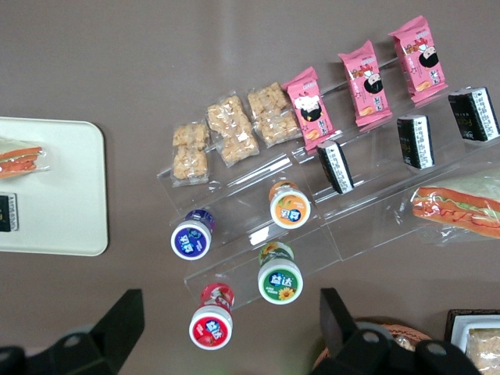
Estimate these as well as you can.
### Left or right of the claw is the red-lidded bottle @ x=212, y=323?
left

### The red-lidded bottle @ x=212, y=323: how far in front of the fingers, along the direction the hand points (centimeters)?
20.9cm

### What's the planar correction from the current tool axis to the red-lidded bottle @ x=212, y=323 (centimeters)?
4.4cm to the left / 14.7cm down

